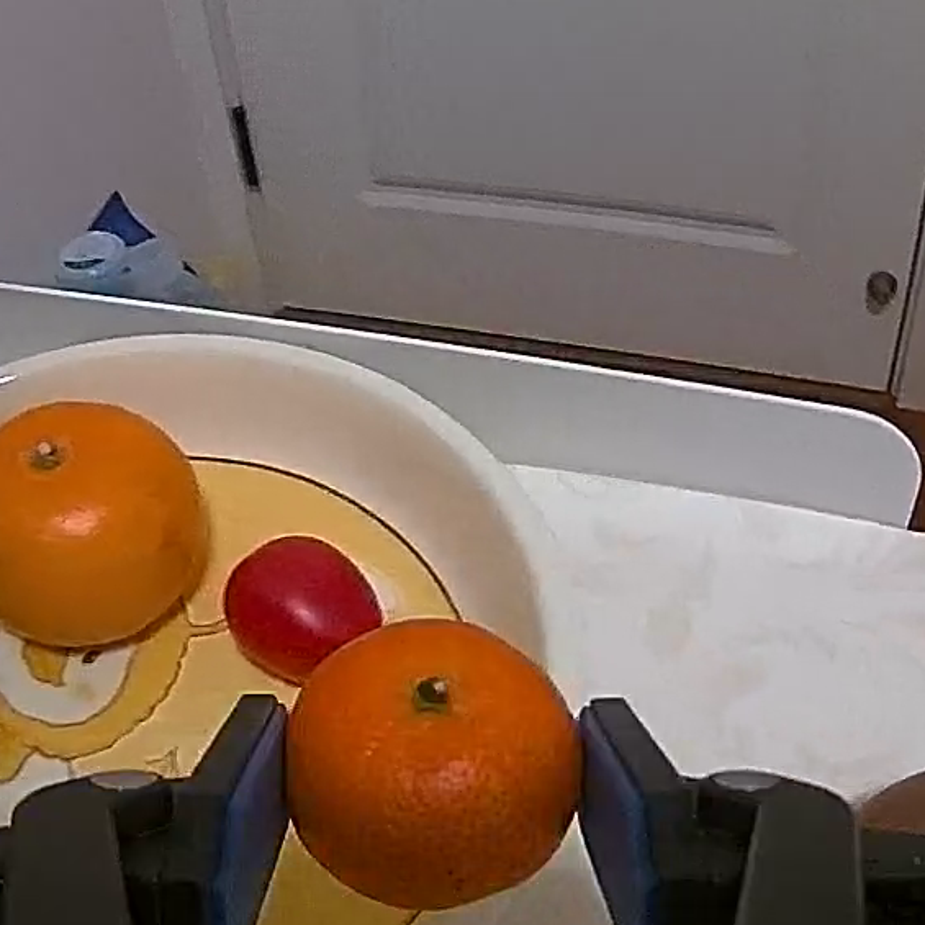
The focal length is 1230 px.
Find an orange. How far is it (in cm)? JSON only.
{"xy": [429, 742], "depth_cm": 12.6}
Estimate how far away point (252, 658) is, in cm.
26.8
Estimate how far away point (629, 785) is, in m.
0.112
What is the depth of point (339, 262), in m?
1.497
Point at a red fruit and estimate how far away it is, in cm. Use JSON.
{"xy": [303, 601], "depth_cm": 25.7}
